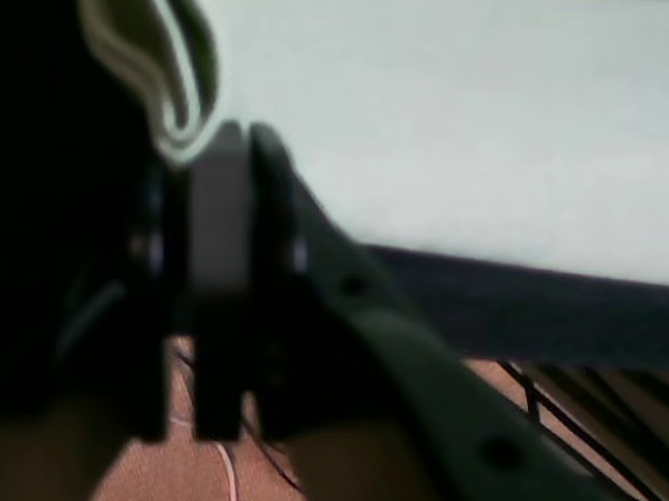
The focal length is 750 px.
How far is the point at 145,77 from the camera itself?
0.104 m

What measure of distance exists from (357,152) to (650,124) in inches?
2.39

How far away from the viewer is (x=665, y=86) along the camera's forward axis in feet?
0.513

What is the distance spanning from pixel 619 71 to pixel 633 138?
0.045 feet

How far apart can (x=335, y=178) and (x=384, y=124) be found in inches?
0.53

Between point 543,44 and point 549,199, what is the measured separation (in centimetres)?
2.9

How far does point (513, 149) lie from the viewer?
0.484ft

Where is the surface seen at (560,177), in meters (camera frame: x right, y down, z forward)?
(0.042, -0.014, 0.152)

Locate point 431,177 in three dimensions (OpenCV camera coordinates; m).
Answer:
(0.017, -0.014, 0.142)

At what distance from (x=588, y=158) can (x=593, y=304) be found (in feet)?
0.096

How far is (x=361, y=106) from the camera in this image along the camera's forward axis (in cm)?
13.5

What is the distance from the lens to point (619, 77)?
152mm

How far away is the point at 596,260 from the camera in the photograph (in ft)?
0.520

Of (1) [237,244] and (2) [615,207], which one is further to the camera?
(2) [615,207]

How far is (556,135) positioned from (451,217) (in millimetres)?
26

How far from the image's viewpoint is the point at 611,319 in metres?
0.162

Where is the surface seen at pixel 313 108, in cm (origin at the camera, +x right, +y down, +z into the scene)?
(-0.4, -2.5, 13.1)

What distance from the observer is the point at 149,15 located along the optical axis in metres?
0.103

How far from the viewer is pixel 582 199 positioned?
155 millimetres

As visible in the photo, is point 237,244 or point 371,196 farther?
point 371,196

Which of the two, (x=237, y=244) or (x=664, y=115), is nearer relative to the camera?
(x=237, y=244)
